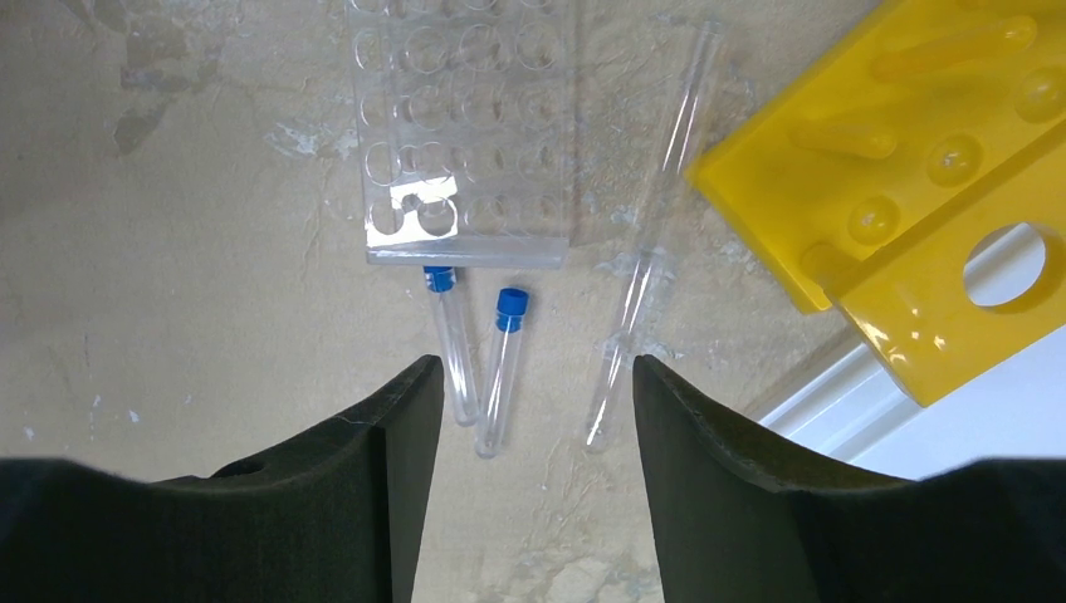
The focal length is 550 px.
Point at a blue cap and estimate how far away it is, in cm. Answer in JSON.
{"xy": [512, 304], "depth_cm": 23.3}
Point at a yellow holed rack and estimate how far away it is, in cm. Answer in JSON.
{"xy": [898, 160], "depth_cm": 19.2}
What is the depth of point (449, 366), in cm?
25.4
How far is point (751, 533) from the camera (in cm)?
6.6
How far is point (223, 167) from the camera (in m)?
0.242
